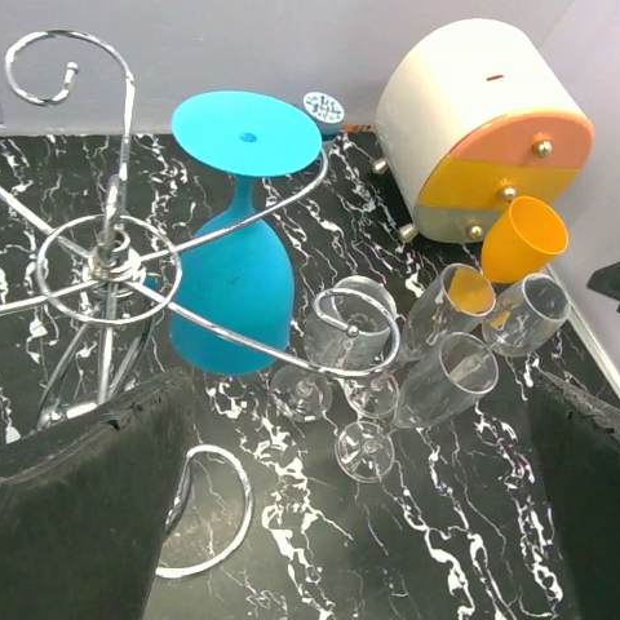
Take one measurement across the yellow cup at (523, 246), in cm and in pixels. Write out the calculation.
Physical size ≈ 7.4 cm
Endpoints: (498, 221), (543, 267)
Size in pixels = √((543 − 498)² + (267 − 221)²) = 64 px
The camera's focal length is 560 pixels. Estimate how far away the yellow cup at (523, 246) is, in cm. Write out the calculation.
Distance = focal length × physical size ÷ size in pixels = 560 × 7.4 ÷ 64 = 64.8 cm
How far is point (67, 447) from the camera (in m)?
0.089
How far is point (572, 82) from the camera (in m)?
0.848
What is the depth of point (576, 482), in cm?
11.4
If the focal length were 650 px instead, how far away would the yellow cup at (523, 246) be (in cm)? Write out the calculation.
Distance = focal length × physical size ÷ size in pixels = 650 × 7.4 ÷ 64 = 75.2 cm
